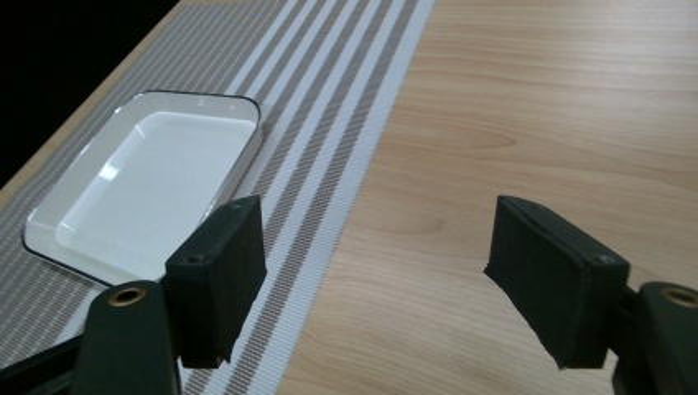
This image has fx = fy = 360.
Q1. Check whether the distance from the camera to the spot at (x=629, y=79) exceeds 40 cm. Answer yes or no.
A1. No.

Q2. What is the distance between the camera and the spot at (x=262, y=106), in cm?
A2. About 28.1 cm.

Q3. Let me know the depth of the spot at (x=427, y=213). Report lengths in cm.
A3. Estimated at 19.6 cm.

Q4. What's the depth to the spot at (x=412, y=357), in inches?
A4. Looks like 6.3 in.

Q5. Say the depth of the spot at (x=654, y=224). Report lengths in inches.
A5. It's about 6.4 in away.

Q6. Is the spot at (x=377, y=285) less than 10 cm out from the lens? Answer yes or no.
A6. No.

